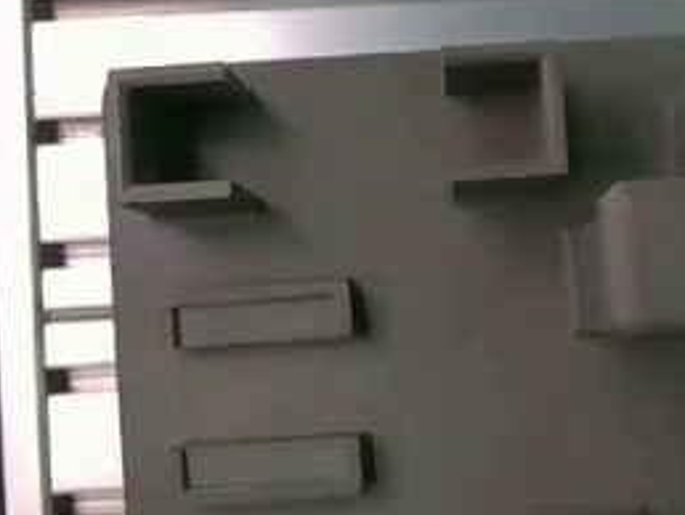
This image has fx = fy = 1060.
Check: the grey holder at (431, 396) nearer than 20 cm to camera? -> no
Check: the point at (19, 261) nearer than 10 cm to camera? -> no
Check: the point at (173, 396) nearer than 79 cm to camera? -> yes
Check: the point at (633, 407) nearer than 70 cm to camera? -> yes
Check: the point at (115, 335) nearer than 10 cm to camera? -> no
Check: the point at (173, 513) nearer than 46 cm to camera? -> yes
